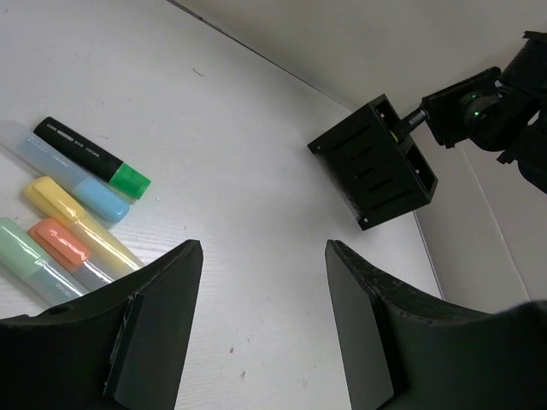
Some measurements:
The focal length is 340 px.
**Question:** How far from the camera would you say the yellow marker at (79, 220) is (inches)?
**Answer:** Relative to the camera, the yellow marker at (79, 220) sits at a depth of 10.9 inches.

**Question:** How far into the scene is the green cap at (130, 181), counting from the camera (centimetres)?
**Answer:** The green cap at (130, 181) sits 32.0 centimetres from the camera.

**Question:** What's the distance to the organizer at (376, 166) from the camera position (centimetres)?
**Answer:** The organizer at (376, 166) lies at roughly 55.0 centimetres from the camera.

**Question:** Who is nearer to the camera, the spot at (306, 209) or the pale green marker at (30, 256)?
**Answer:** From the camera's viewpoint, the closer of the spot at (306, 209) and the pale green marker at (30, 256) is the pale green marker at (30, 256).

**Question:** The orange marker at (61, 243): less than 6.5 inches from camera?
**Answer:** No

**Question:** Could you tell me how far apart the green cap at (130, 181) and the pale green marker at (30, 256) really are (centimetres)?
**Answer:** Between the green cap at (130, 181) and the pale green marker at (30, 256), the distance is 10.7 centimetres.

